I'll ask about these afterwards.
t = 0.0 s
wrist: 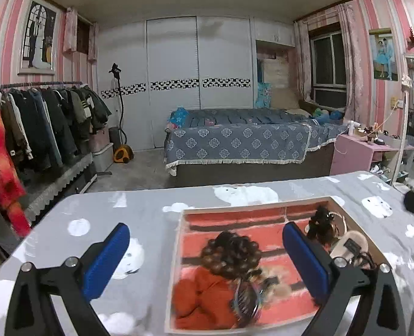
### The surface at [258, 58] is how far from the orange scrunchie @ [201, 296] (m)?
3.95

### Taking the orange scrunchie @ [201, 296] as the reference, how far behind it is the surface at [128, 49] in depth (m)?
2.50

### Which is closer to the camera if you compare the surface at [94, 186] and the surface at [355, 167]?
surface at [355, 167]

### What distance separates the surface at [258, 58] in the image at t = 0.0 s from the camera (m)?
3.17

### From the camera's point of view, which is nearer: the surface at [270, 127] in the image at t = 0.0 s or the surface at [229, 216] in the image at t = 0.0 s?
surface at [229, 216] in the image at t = 0.0 s

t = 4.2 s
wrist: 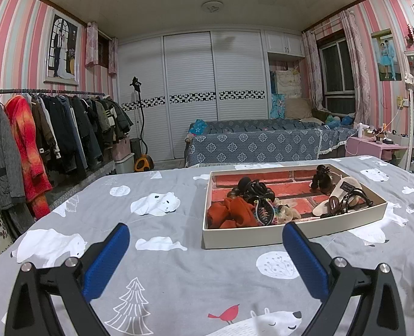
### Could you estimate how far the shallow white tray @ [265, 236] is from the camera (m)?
0.23

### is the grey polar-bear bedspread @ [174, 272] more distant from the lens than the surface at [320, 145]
no

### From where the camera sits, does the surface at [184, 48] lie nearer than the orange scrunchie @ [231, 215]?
no

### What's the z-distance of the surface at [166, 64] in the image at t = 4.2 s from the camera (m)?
3.10

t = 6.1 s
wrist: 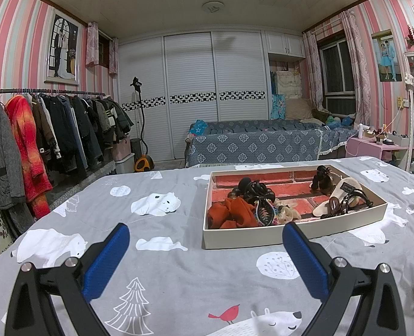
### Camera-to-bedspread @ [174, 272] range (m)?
0.20

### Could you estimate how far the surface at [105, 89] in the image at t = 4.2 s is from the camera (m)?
2.79

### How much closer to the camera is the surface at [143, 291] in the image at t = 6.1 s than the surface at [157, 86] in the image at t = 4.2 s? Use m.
3.05

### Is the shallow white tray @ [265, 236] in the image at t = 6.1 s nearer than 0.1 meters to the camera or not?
no

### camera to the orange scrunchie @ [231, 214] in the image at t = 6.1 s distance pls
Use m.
0.25

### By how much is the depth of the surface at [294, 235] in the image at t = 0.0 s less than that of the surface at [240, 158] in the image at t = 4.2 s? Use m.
1.50

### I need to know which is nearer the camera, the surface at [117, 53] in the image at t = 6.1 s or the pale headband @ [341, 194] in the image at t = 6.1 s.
pale headband @ [341, 194] in the image at t = 6.1 s

